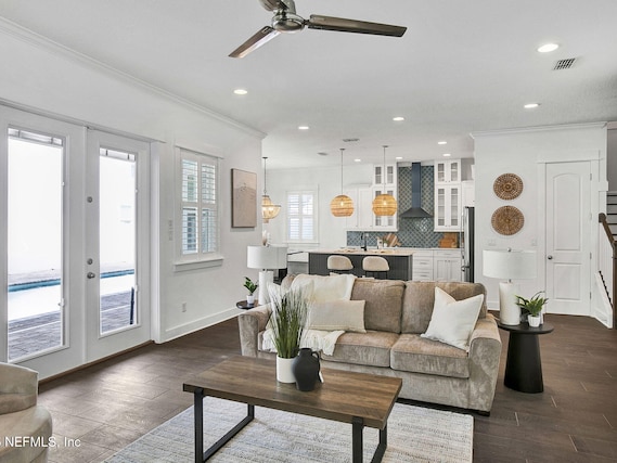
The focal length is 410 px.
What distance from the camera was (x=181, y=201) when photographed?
5.05 m

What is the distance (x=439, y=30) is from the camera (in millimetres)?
3224

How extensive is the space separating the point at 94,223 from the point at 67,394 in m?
1.54

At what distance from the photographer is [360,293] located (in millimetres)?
3756

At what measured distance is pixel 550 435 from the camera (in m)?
2.65

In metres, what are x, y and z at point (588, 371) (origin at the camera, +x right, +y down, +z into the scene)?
(2.60, 1.30, 3.85)

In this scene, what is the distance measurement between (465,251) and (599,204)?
82.7 inches

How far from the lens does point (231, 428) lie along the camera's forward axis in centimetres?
270

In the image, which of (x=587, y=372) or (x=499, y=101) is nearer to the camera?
(x=587, y=372)

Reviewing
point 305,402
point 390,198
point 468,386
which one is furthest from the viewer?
point 390,198

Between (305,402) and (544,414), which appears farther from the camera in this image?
(544,414)

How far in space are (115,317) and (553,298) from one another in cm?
613

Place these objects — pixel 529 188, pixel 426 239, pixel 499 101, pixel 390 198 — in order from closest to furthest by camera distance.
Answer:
pixel 499 101 → pixel 529 188 → pixel 390 198 → pixel 426 239

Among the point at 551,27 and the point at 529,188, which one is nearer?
the point at 551,27

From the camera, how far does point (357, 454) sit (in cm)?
197

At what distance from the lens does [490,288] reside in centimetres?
671

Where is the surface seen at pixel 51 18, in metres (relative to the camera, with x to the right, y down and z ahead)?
(-1.89, -1.56, 3.04)

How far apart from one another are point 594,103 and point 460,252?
13.4ft

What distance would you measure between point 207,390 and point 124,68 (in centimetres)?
322

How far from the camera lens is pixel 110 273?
4224mm

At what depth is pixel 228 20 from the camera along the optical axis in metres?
3.07

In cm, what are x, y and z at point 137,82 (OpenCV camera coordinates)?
(-178, -154, 429)

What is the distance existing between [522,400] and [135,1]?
4.02 m
